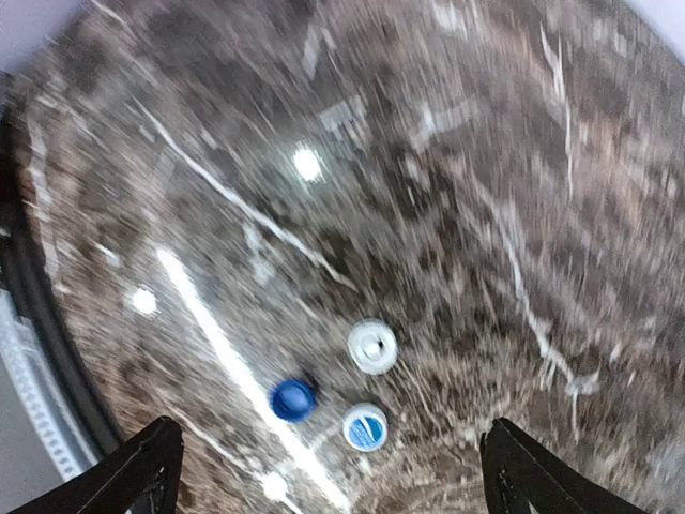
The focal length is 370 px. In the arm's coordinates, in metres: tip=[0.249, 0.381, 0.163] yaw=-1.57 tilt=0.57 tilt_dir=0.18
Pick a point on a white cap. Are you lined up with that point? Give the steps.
White cap: at (371, 343)
Going straight down, the gripper lands at: (358, 361)
Error right in the image ≈ 0.009 m
Error up in the image ≈ 0.013 m
Image right, in the arm's axes = (cos(yaw), sin(yaw)) = (cos(-1.57), sin(-1.57)) = (0.001, -1.000)
Image up, in the arm's axes = (-sin(yaw), cos(yaw)) = (1.000, 0.001)
Move = error right × image right + error up × image up = 0.009 × (0.001, -1.000) + 0.013 × (1.000, 0.001) = (0.013, -0.009) m
New position = tip + move = (0.249, 0.381) + (0.013, -0.009) = (0.262, 0.372) m
Length of the move = √(0.013² + (-0.009)²) = 0.016 m
Lined up (within 0.02 m)? 0.016 < 0.02, so yes
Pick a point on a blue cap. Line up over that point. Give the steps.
Blue cap: at (293, 402)
Going straight down, the gripper lands at: (358, 361)
Error right in the image ≈ -0.047 m
Error up in the image ≈ -0.033 m
Image right, in the arm's axes = (cos(yaw), sin(yaw)) = (cos(-1.57), sin(-1.57)) = (0.001, -1.000)
Image up, in the arm's axes = (-sin(yaw), cos(yaw)) = (1.000, 0.001)
Move = error right × image right + error up × image up = -0.047 × (0.001, -1.000) + (-0.033) × (1.000, 0.001) = (-0.033, 0.047) m
New position = tip + move = (0.249, 0.381) + (-0.033, 0.047) = (0.216, 0.428) m
Length of the move = √((-0.033)² + 0.047²) = 0.057 m
Lined up to begin with (within 0.02 m)? 0.057 ≥ 0.02, so no
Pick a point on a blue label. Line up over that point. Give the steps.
Blue label: at (365, 428)
Going straight down, the gripper lands at: (358, 361)
Error right in the image ≈ 0.004 m
Error up in the image ≈ -0.053 m
Image right, in the arm's axes = (cos(yaw), sin(yaw)) = (cos(-1.57), sin(-1.57)) = (0.001, -1.000)
Image up, in the arm's axes = (-sin(yaw), cos(yaw)) = (1.000, 0.001)
Move = error right × image right + error up × image up = 0.004 × (0.001, -1.000) + (-0.053) × (1.000, 0.001) = (-0.053, -0.004) m
New position = tip + move = (0.249, 0.381) + (-0.053, -0.004) = (0.196, 0.377) m
Length of the move = √((-0.053)² + (-0.004)²) = 0.053 m
Lined up to begin with (within 0.02 m)? 0.053 ≥ 0.02, so no
